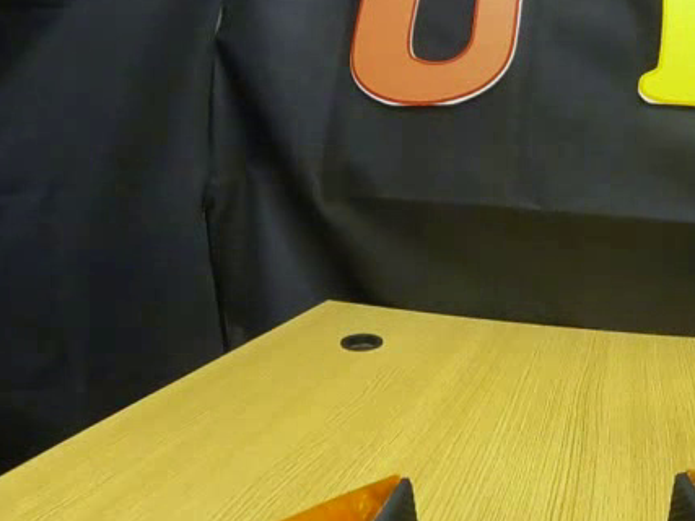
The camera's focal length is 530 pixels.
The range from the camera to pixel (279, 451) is 0.397 metres.
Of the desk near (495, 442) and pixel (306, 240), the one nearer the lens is the desk near (495, 442).
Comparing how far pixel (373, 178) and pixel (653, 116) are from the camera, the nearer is pixel (653, 116).
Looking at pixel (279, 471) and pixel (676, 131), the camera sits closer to pixel (279, 471).
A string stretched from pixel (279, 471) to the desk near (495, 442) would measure 0.174 metres.
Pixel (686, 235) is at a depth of 0.519 metres.
